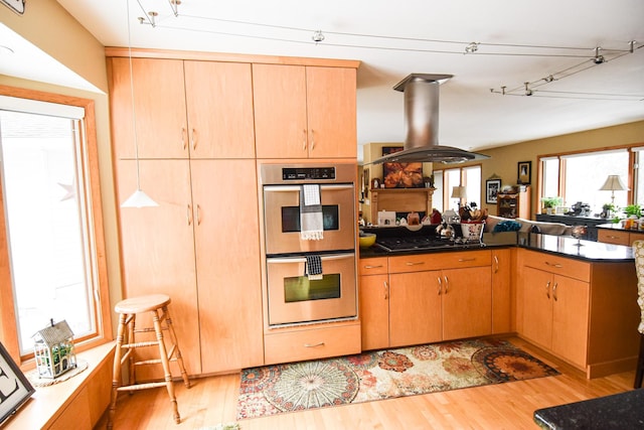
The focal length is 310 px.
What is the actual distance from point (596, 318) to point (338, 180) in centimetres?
209

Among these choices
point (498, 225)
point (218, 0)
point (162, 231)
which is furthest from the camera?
point (498, 225)

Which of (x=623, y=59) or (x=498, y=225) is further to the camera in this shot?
(x=498, y=225)

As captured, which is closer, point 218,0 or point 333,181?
point 218,0

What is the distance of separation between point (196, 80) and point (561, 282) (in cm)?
313

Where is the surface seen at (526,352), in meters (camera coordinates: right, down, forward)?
(1.76, 1.18, 2.66)

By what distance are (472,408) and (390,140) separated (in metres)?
5.69

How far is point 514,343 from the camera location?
2.82 meters

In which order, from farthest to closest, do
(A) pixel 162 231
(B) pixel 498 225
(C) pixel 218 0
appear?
(B) pixel 498 225, (A) pixel 162 231, (C) pixel 218 0

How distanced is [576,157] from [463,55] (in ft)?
17.1

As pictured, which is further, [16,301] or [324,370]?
[324,370]

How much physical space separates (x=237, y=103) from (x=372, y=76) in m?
1.28

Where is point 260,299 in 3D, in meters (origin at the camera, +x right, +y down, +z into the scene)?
(-0.48, 0.66, 2.41)

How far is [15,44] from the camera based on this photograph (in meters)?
1.42

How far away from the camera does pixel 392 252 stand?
103 inches

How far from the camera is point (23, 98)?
1774 mm

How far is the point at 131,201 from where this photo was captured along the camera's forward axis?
6.05 ft

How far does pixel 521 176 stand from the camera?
278 inches

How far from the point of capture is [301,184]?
2367 mm

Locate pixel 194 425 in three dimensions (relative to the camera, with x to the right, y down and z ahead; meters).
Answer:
(-0.79, 1.30, 1.92)

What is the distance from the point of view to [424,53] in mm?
2381

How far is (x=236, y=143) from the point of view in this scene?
90.9 inches

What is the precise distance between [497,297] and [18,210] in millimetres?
3586
